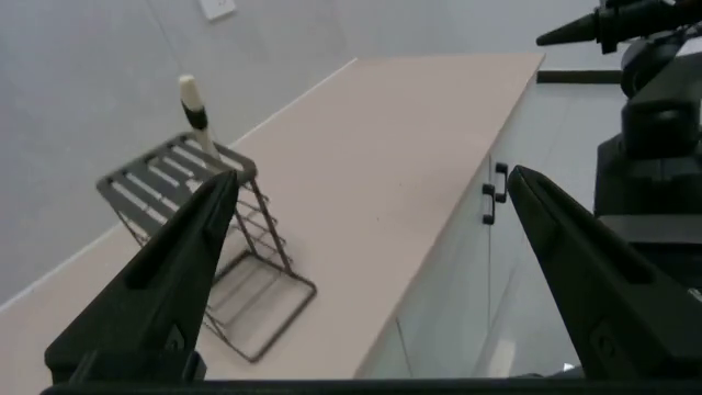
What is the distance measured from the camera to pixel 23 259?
1.936ft

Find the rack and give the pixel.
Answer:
(149, 178)

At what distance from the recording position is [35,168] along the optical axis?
0.599m

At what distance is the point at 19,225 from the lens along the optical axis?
585mm

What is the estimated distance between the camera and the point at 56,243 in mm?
628

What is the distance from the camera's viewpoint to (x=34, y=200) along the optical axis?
23.61 inches

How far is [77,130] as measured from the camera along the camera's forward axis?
64.7 cm

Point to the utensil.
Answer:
(194, 104)

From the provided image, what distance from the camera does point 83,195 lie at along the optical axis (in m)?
0.661
